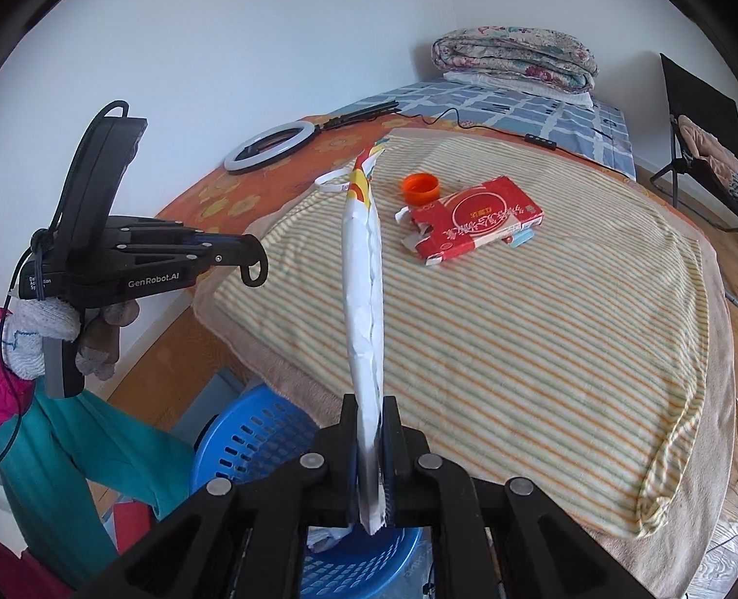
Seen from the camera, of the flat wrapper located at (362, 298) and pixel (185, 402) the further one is pixel (185, 402).
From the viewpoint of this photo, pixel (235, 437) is 12.2 in away.
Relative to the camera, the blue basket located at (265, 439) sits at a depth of 13.8 in.
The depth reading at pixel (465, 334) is 9.3 in.
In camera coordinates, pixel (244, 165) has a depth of 23.9 in.
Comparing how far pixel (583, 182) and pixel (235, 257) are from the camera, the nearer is pixel (235, 257).
